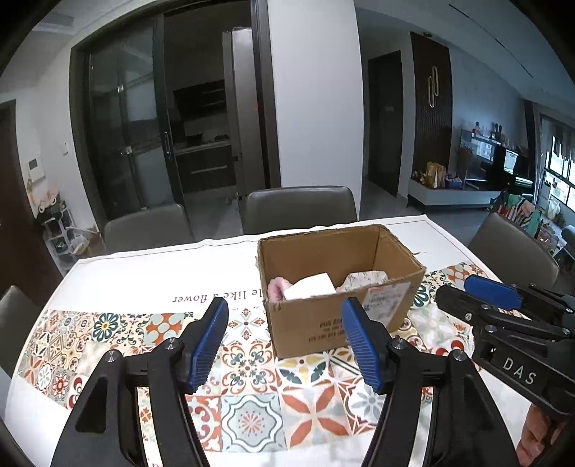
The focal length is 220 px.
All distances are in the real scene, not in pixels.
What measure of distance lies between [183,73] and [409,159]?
344.3 cm

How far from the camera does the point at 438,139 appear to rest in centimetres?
203.1

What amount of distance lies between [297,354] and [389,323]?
161 millimetres

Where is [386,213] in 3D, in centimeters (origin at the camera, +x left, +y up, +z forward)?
(-117.5, 35.2, 235.1)

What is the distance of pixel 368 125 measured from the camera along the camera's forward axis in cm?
304.9

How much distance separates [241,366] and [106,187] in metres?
1.825

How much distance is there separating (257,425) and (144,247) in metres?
0.678

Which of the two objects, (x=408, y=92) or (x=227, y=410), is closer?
(x=227, y=410)

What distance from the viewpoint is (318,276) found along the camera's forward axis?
0.359 m

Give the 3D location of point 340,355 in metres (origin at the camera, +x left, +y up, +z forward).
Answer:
(-0.092, -0.186, 0.329)

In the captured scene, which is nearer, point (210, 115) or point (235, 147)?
point (235, 147)

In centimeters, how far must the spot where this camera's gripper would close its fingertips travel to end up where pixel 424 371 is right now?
8.9

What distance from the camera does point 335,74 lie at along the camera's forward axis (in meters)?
1.059

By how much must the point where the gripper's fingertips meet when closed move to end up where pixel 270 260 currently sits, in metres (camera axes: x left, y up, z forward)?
(0.026, 0.006, 0.258)

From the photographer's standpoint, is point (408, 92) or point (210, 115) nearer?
point (408, 92)

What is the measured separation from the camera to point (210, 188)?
323.3 cm

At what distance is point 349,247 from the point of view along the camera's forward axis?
401 mm

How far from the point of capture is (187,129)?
2964 mm

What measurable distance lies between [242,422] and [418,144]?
2.842 meters

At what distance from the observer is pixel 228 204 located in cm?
274.4

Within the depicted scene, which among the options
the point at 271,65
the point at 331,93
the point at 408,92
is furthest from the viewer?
the point at 408,92

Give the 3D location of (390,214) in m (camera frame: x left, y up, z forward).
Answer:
(-1.210, 0.346, 2.325)

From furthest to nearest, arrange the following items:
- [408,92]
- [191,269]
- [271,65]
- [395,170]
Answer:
[395,170]
[408,92]
[271,65]
[191,269]

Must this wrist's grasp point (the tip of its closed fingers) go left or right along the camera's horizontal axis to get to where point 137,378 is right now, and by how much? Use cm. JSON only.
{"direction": "left", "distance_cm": 5.6}

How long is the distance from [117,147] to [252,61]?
1149 millimetres

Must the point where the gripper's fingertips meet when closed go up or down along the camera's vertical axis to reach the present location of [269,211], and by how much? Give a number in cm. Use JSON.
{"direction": "up", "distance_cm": 14.2}

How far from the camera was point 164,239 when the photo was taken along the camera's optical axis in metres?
0.678
